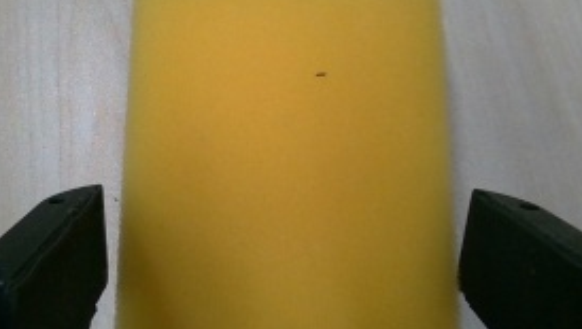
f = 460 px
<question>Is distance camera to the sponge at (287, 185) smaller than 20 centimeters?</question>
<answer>yes</answer>
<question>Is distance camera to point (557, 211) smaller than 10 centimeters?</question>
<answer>no</answer>
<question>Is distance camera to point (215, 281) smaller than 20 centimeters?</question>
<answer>yes</answer>
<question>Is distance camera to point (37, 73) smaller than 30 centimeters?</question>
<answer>yes</answer>
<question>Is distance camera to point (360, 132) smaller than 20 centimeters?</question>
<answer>yes</answer>
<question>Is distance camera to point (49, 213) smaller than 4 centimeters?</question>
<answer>no</answer>
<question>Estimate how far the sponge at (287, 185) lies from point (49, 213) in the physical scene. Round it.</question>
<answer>about 5 centimeters</answer>
